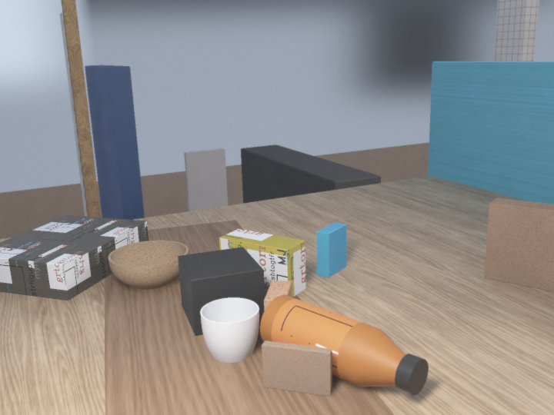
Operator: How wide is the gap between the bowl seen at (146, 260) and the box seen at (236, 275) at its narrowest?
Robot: Approximately 4.1 cm
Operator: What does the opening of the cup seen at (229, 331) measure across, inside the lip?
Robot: Approximately 5.3 cm
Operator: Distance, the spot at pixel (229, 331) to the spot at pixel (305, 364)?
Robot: Approximately 8.1 cm
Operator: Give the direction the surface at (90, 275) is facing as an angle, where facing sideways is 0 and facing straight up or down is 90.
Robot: Approximately 0 deg
